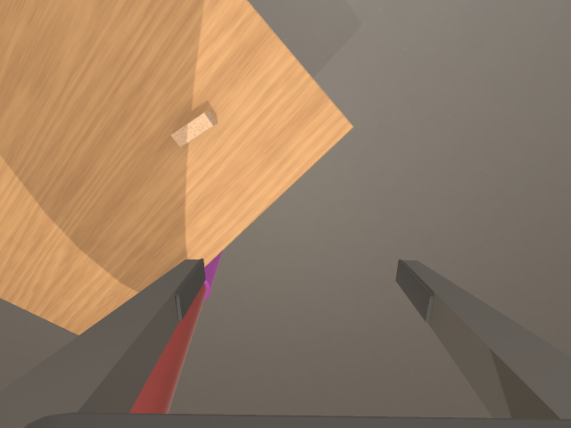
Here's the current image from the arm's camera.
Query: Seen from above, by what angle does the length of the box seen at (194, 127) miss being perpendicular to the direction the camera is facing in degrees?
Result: 30
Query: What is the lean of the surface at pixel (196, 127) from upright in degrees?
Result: 90
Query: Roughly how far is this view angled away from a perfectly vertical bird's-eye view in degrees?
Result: 27
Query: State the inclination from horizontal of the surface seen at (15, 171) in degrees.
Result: 0
